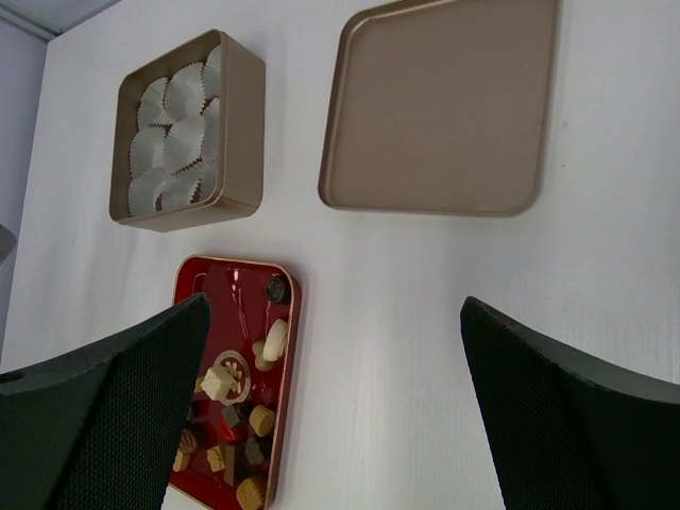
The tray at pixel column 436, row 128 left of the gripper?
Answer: No.
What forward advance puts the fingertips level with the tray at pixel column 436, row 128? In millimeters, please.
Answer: 220
